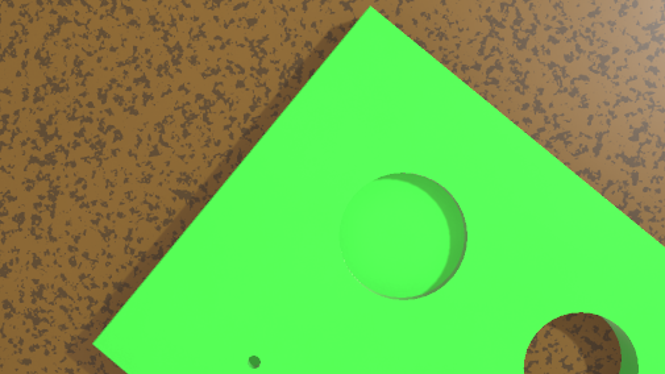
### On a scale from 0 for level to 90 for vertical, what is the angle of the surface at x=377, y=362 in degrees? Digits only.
0

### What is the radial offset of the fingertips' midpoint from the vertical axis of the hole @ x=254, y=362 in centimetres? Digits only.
4.3

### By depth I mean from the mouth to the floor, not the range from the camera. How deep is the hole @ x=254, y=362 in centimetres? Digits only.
0.5

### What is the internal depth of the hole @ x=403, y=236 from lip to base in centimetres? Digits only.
0.6

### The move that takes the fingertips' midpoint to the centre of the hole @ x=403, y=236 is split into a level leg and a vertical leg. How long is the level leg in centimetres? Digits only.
3.7

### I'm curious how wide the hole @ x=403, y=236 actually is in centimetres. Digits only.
5.0

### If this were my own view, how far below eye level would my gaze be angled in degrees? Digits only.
89

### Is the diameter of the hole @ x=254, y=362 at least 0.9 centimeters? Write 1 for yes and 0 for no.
0

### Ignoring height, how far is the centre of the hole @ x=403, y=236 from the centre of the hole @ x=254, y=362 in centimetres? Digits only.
7.7

